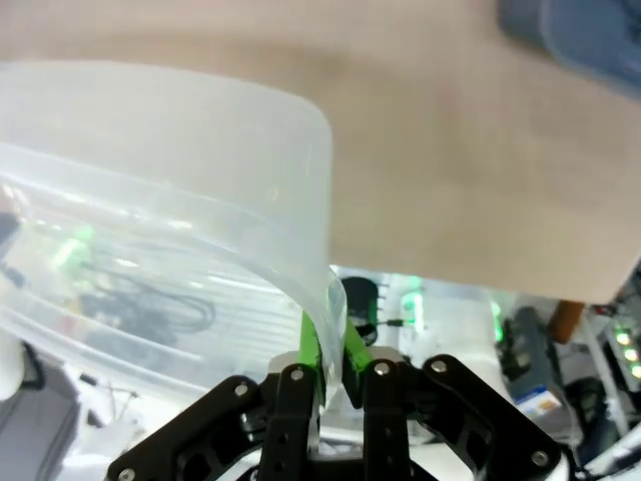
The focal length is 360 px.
Which is the far one, the spot at pixel (623, 197) or the spot at pixel (613, 313)? the spot at pixel (613, 313)
How far into the scene is the spot at pixel (532, 267), counting from the camera? 39.5 centimeters
dist the spot at pixel (301, 84) to the spot at pixel (457, 190)? 18.7 centimeters
From this vantage point, how far off is the spot at pixel (301, 84)? 31.4 centimeters
Report the depth value at the spot at pixel (53, 44). 29.6 centimeters
What's the camera's distance to the spot at pixel (457, 190)? 35.4 centimeters
